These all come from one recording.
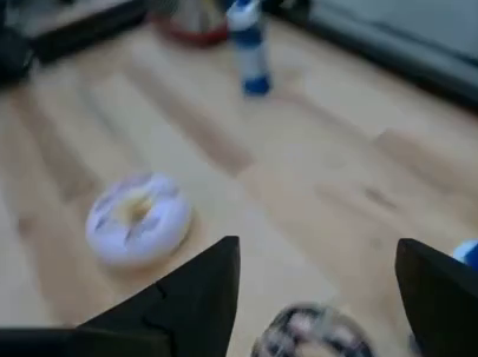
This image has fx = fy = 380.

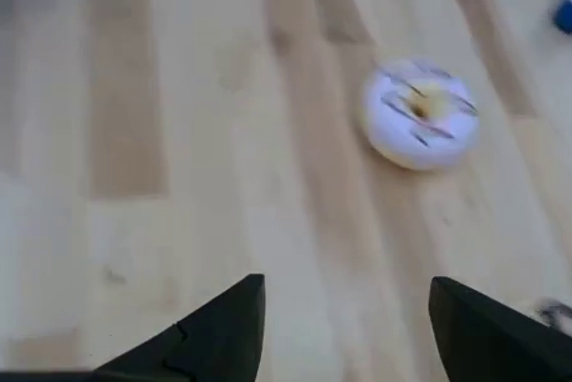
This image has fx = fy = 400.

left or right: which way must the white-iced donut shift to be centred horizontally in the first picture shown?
right
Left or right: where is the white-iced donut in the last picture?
right
